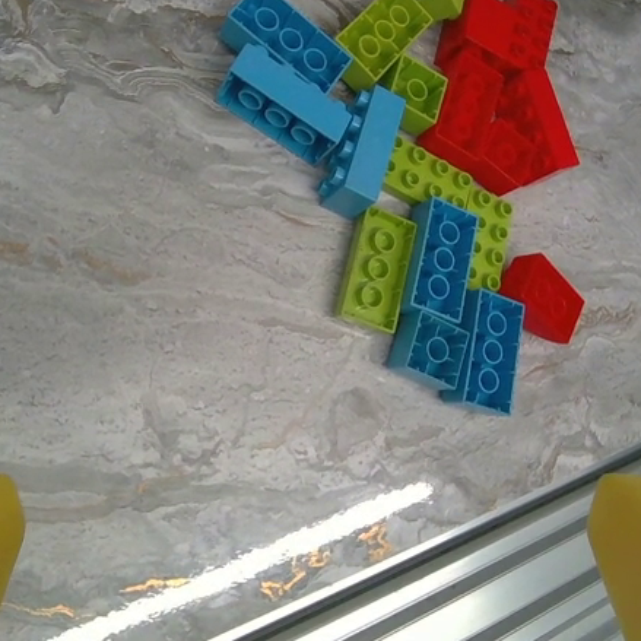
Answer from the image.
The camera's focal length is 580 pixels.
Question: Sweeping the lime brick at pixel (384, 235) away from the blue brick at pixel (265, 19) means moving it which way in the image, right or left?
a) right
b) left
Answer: a) right

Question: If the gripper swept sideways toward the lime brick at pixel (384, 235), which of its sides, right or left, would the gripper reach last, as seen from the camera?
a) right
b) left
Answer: a) right

